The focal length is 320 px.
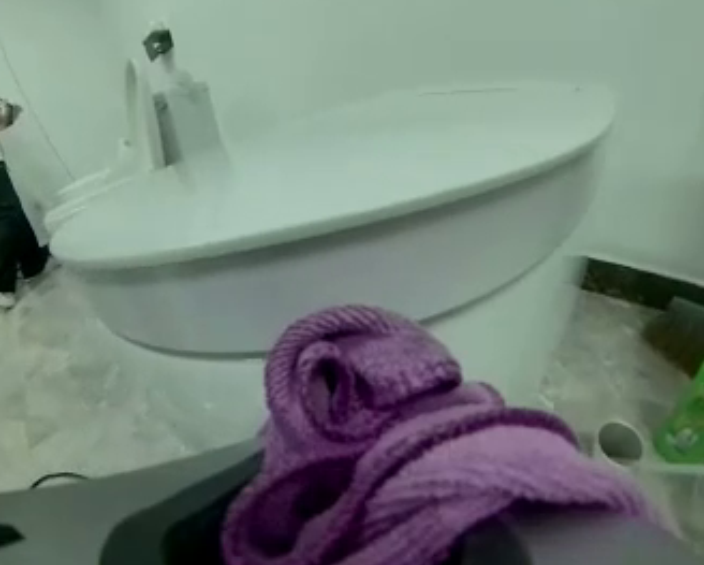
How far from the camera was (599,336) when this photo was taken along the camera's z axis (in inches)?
25.99

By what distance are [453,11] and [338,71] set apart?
41.7 centimetres

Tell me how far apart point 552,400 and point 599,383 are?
11.6 cm

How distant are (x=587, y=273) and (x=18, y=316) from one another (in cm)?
228.4

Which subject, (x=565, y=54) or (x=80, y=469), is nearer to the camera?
(x=80, y=469)

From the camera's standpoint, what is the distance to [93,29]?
1634mm

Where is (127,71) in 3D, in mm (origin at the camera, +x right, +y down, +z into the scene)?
(-803, -782, 909)

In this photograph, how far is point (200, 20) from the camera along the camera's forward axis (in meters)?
1.166

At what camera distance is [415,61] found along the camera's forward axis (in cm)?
80.2

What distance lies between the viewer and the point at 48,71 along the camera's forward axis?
1.544 meters

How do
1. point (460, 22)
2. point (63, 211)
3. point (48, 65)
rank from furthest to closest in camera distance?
point (48, 65)
point (63, 211)
point (460, 22)

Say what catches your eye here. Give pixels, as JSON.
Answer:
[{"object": "cloth", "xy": [370, 462]}]

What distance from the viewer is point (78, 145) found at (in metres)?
1.861

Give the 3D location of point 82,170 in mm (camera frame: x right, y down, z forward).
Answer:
(-2027, -866, 1932)

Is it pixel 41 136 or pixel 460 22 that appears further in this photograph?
pixel 41 136

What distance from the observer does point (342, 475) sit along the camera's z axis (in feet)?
0.244

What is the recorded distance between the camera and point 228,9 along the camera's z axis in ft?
3.441

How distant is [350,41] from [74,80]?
7.638 feet
